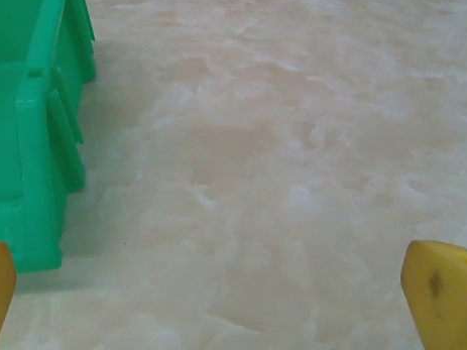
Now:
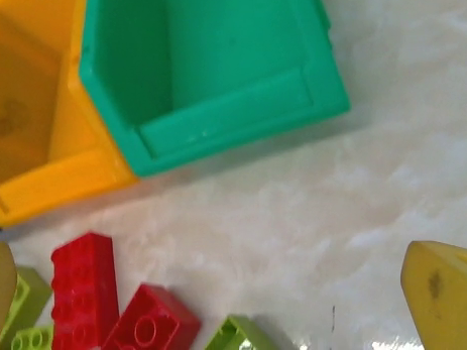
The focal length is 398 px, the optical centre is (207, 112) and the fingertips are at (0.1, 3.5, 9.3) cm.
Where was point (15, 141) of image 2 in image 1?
out of view
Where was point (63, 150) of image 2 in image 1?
out of view
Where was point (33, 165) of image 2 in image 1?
out of view
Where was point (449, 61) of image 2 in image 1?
[183, 234]
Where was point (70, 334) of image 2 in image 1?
out of view
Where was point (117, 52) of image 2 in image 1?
out of view
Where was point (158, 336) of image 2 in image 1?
out of view
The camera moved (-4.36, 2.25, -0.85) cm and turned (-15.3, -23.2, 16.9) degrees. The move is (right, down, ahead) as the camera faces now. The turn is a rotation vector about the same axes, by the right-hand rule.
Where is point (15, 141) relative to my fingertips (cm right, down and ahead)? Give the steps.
In image 1: out of view, so can't triangulate
Depth by eye: about 29.4 cm
Right of the camera = (x - centre x) * depth / focal length = (15 - 207) * 29.4 / 398 = -14.2 cm
Down from the camera = (y - centre y) * depth / focal length = (141 - 112) * 29.4 / 398 = 2.1 cm
From the fingertips = (right, down, depth) - fingertips = (-14.2, 2.1, 29.4) - (0.1, 3.5, 9.3) = (-14.3, -1.4, 20.1) cm
Between the fingers? no
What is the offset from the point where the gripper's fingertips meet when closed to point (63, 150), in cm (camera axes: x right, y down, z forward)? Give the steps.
In image 1: out of view, so can't triangulate
Depth by eye: about 31.1 cm
Right of the camera = (x - centre x) * depth / focal length = (63 - 207) * 31.1 / 398 = -11.3 cm
Down from the camera = (y - centre y) * depth / focal length = (150 - 112) * 31.1 / 398 = 3.0 cm
From the fingertips = (right, down, depth) - fingertips = (-11.3, 3.0, 31.1) - (0.1, 3.5, 9.3) = (-11.4, -0.5, 21.8) cm
Between the fingers? no
